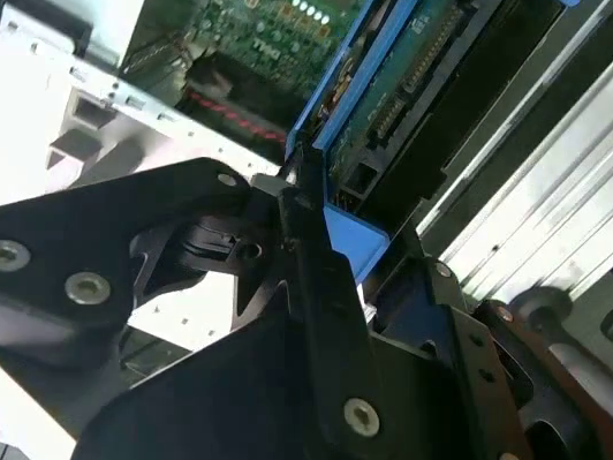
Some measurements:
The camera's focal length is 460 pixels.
In this image, which is closer: pixel (610,213) or pixel (50,211)?
Answer:
pixel (50,211)
Estimate how far from the lens pixel (408,356) is. (in millimeters) Number only.
Answer:
87
Depth reading at pixel (557,70)? (in millimeters) Number only.
Answer:
270
